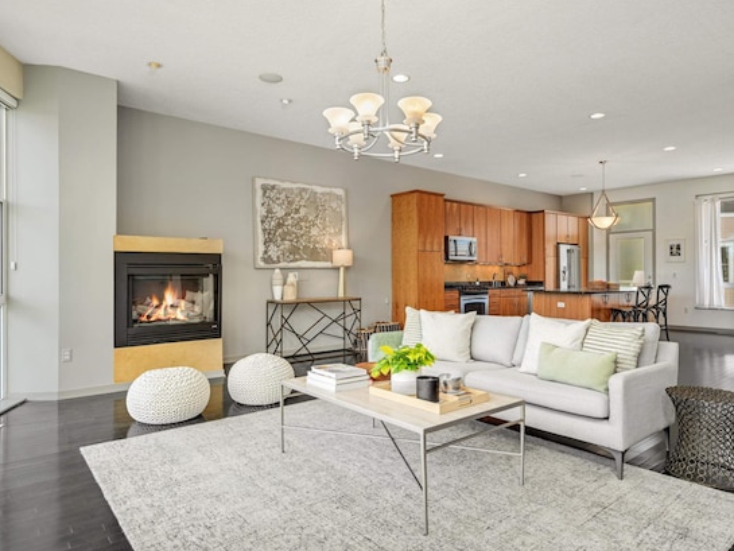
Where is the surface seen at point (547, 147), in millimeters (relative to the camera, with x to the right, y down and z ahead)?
(2739, -1939, 7245)

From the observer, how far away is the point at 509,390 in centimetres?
324

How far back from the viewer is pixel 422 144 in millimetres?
3409

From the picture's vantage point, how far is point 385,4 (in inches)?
134

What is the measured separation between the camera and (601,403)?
2756 millimetres

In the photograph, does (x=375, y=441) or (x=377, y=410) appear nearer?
(x=377, y=410)

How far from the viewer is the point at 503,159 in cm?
804

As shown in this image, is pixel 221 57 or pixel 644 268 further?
pixel 644 268

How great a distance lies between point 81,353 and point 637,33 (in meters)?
5.67

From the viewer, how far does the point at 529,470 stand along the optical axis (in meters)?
2.78

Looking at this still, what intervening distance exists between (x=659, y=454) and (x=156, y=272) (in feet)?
15.7

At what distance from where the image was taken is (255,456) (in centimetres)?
310

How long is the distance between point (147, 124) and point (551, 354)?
5.09 meters

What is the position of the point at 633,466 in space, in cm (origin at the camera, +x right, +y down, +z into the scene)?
(160, 115, 285)

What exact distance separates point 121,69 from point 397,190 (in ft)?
15.1

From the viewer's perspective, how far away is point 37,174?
455 cm

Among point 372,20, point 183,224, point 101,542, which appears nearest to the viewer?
point 101,542

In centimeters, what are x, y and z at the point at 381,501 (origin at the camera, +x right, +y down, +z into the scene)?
(8, 115, 244)

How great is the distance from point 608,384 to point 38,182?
198 inches

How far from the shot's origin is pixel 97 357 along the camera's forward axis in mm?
4836

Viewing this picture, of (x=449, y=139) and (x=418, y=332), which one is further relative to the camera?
(x=449, y=139)

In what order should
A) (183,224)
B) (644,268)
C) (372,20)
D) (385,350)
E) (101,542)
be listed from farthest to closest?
(644,268), (183,224), (372,20), (385,350), (101,542)

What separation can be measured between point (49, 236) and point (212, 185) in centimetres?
202
